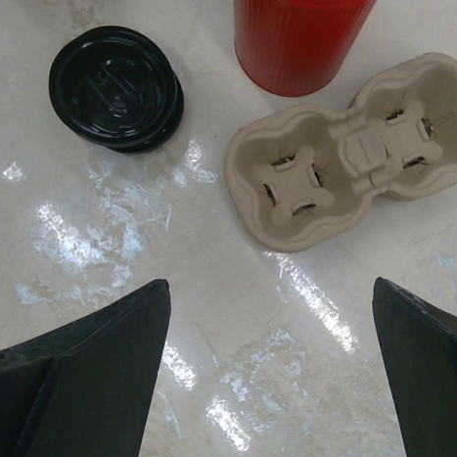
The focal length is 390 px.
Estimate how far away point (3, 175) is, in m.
0.337
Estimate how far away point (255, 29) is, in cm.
27.8
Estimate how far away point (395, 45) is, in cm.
37.5
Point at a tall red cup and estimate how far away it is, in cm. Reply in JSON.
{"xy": [292, 43], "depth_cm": 27.3}
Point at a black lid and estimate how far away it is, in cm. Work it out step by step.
Position in the image: (115, 90)
Edge pixels: (63, 120), (168, 64)
Apparent span = sqrt((168 - 63)**2 + (120 - 64)**2) = 119 px
Real span ~ 9.2 cm
Distance from the camera = focal length * real span / apparent span = 390 * 9.2 / 119 = 30.2 cm
